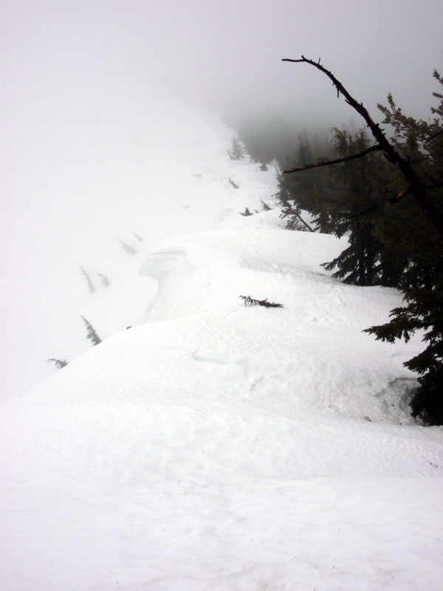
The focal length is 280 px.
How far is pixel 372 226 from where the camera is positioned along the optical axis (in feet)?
52.8

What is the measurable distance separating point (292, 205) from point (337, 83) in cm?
3713

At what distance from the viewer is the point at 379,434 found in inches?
278

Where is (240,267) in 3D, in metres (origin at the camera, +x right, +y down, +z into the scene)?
(1.48, -2.17, 22.06)

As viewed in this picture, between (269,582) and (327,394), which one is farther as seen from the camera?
(327,394)

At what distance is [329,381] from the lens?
970 cm

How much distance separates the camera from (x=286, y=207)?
34875 millimetres

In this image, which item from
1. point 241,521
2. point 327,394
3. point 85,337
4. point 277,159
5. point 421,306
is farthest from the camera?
point 277,159

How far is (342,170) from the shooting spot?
16016mm

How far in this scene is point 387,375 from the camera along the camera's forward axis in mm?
9867

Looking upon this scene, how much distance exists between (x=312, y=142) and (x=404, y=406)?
80.8 metres

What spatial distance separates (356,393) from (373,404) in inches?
21.8

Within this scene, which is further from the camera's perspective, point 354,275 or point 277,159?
point 277,159

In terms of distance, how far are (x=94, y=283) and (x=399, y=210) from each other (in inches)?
2332

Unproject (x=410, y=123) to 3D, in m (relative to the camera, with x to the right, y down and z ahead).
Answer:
(7.21, -6.59, 10.75)

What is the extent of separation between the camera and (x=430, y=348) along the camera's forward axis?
6.88m

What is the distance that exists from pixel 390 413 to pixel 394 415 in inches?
4.8

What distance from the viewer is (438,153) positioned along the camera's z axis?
26.9 feet

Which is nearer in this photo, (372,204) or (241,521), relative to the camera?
(241,521)

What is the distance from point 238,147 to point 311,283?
67.6 m

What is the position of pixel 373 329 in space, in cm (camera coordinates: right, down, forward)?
(385, 85, 715)

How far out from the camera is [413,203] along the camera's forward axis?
9.16 m

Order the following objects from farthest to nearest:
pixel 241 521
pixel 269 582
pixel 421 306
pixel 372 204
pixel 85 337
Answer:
pixel 85 337
pixel 372 204
pixel 421 306
pixel 241 521
pixel 269 582
